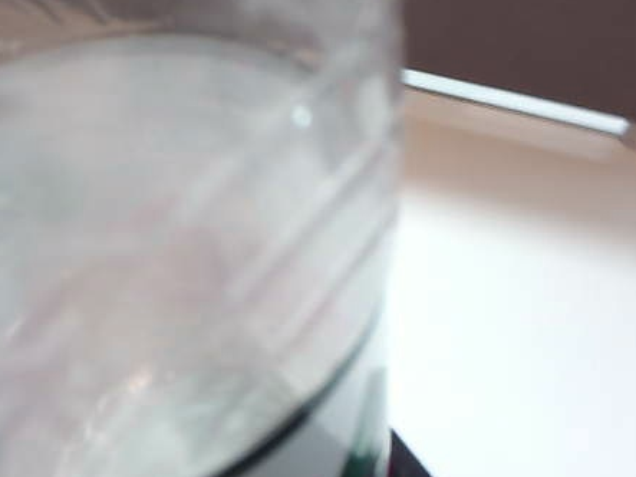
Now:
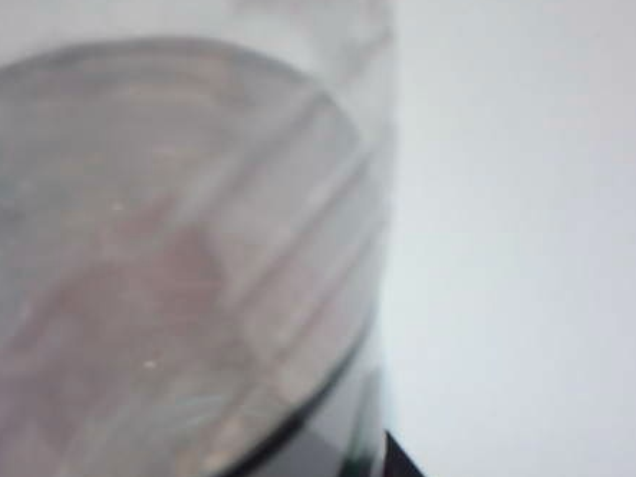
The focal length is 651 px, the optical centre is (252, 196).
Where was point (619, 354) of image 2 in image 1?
out of view
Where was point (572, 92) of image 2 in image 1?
[577, 430]
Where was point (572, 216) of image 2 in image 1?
out of view
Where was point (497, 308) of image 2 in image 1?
out of view
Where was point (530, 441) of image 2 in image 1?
out of view
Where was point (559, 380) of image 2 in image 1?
out of view
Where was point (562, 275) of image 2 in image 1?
out of view
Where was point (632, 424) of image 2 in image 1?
out of view
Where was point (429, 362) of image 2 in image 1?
out of view
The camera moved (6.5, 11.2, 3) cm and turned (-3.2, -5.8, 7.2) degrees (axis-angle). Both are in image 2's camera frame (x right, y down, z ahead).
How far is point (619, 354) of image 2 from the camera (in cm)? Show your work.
Match in image 1: out of view, so can't triangulate
Depth by eye ≈ 19.1 cm
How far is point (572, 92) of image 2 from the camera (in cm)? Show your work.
Match in image 1: (577, 430)
Lens distortion: small
Corrected for the turn = (577, 430) rotated by (3.2, 5.8, -7.2) degrees = (684, 354)
Disparity in y = 354 - 92 = 262 px
Pixels from centre = 354 - 196 = 158 px
Depth = (focal length * move down - pixels from centre * move ahead) / disparity = (651 * 11.2 - 158 * 3) / 262 = (7291.2 - 474) / 262 = 6817.2 / 262 = 26.0 cm
